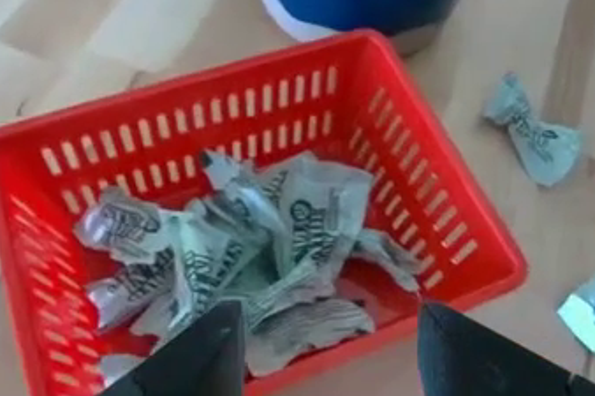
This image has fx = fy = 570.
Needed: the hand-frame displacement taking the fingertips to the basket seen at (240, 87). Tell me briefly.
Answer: 26 millimeters left, 32 millimeters up and 122 millimeters forward.
